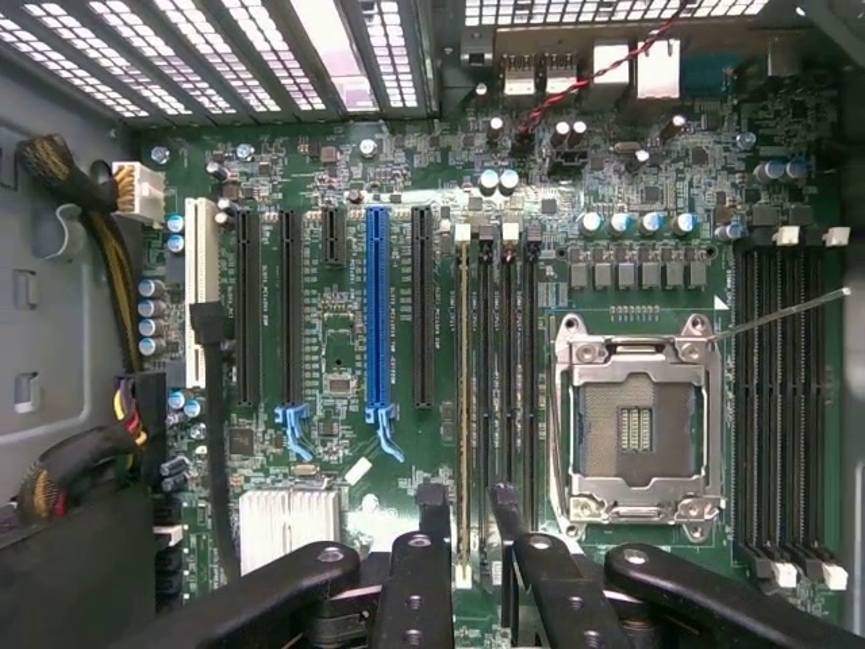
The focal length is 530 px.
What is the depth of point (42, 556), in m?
0.17
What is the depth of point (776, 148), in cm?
23.7
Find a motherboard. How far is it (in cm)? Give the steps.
Pixel: (473, 303)
Opposite edges: (170, 395), (840, 349)
Span in pixels = √((840 - 170)² + (395 - 349)²) = 672 px
Real span ≈ 30.5 cm
Depth = focal length · real span / span in pixels = 530 · 30.5 / 672 = 24.1 cm
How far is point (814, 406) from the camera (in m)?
0.23
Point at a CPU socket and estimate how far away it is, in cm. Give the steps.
Pixel: (638, 445)
Opposite edges: (637, 335), (637, 522)
Span in pixels = 522 - 335 = 187 px
Real span ≈ 8.3 cm
Depth = focal length · real span / span in pixels = 530 · 8.3 / 187 = 23.5 cm
